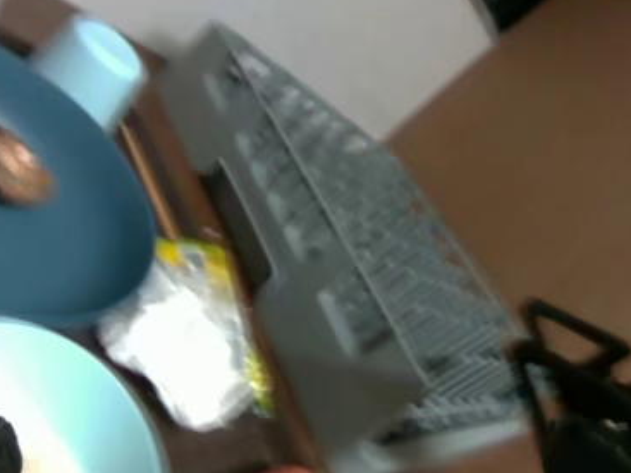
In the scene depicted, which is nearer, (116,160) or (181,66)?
(116,160)

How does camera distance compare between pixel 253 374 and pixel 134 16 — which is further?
pixel 134 16

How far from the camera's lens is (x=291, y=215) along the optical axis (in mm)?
502

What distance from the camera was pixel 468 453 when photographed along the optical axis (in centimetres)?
62.8

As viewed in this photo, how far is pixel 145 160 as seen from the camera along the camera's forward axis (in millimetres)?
492

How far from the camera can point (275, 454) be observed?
0.37m

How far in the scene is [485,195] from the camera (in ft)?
3.35

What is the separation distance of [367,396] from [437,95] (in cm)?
81.3

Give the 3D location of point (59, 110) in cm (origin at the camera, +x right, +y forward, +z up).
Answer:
(-16.7, 35.5, 8.2)

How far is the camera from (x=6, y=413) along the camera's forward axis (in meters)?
0.22

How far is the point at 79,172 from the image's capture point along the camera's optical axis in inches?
14.05

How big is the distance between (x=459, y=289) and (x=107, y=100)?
62.4cm

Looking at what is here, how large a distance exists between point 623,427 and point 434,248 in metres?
0.57

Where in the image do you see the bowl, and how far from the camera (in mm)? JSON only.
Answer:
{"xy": [119, 439], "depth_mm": 238}

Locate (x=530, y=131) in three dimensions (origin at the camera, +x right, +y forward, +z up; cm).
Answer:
(37.4, 100.1, 18.3)

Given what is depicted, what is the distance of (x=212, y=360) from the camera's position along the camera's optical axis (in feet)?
1.08

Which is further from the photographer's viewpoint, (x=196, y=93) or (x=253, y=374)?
(x=196, y=93)

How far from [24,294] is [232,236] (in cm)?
25.9
